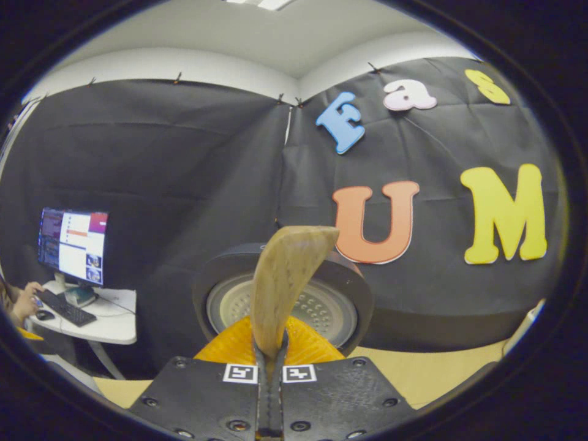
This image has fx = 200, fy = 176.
point (141, 141) depth from viewpoint (meters) ... 0.845
range to point (422, 153) (meters) ... 0.582
closer to viewer point (180, 180) vs point (405, 312) ... point (405, 312)
point (406, 354) vs point (288, 344) closest ... point (288, 344)
